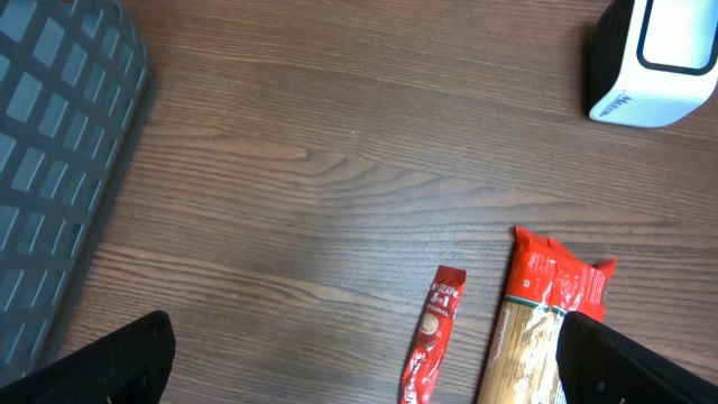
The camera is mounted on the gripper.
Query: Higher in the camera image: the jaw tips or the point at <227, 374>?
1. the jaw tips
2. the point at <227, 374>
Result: 1
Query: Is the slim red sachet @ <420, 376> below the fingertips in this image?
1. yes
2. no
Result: 1
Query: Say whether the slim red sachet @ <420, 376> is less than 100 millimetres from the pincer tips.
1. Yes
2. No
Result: 2
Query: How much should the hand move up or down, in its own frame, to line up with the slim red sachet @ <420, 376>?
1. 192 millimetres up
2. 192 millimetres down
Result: 2
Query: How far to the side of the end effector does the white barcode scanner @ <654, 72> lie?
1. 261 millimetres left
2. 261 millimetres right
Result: 2
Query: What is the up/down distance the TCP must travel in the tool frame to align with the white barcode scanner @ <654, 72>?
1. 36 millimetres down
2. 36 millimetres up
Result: 2
